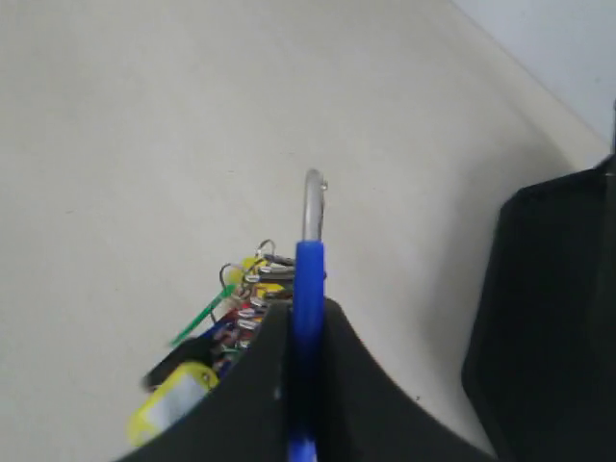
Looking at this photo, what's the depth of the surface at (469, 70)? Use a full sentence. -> The surface at (469, 70) lies at roughly 0.583 meters from the camera.
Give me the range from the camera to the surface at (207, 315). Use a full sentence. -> The surface at (207, 315) appears at a camera distance of 0.385 meters.
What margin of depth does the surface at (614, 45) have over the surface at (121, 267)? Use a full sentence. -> The range offset of the surface at (614, 45) beyond the surface at (121, 267) is 0.102 meters.
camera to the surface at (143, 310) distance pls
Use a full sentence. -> The surface at (143, 310) sits 0.384 meters from the camera.
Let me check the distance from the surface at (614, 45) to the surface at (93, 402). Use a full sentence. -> The segment joining the surface at (614, 45) and the surface at (93, 402) has a length of 0.591 meters.
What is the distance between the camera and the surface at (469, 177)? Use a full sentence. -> The range from the camera to the surface at (469, 177) is 0.497 meters.
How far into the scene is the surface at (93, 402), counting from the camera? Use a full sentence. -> Measured from the camera, the surface at (93, 402) is 0.346 meters away.
